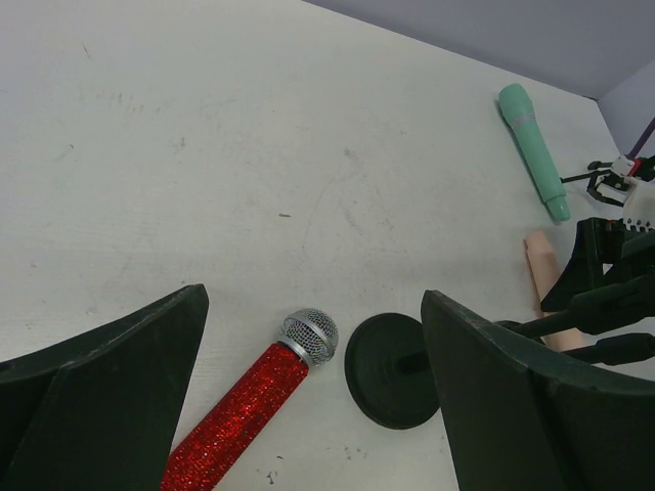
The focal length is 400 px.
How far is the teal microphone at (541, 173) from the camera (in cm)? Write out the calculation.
True size: about 23.1 cm
Endpoints: (508, 86), (559, 220)
Apparent size = sqrt((559 - 508)^2 + (220 - 86)^2) = 143 px
Distance from the camera = focal length * true size / apparent size = 400 * 23.1 / 143 = 64.6 cm
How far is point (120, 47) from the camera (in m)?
0.416
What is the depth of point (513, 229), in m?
0.558
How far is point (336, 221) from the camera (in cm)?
44.1
